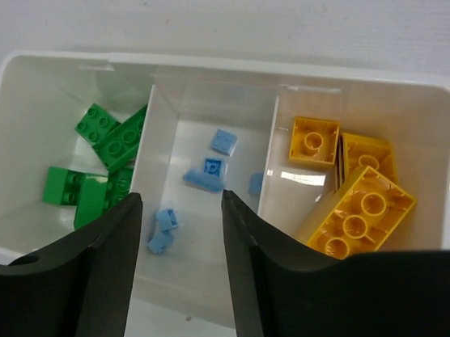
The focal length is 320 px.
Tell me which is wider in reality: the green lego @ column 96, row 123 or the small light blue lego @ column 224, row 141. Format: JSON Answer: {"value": "green lego"}
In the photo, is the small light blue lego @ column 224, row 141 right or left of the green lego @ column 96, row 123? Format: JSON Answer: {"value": "right"}
